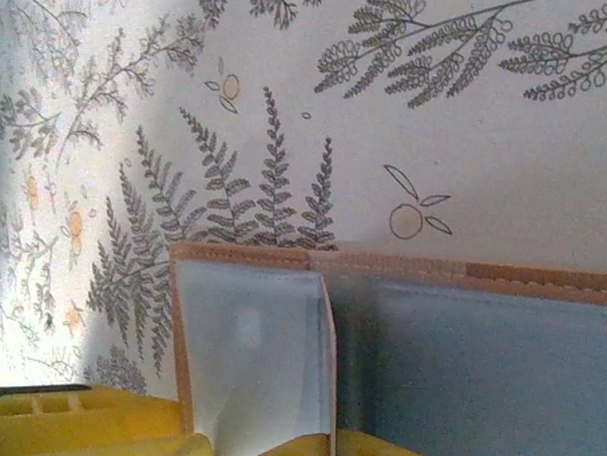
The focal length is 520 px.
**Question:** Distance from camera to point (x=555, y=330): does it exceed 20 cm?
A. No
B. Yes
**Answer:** A

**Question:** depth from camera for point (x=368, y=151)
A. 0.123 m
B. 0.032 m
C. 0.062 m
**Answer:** A

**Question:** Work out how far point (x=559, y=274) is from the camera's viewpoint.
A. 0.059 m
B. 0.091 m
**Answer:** B

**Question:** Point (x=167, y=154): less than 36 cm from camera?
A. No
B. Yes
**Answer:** B

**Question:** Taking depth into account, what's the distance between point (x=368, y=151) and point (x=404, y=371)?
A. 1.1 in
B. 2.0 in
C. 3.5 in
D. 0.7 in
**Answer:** B

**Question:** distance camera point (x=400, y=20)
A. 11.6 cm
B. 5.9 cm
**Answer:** A

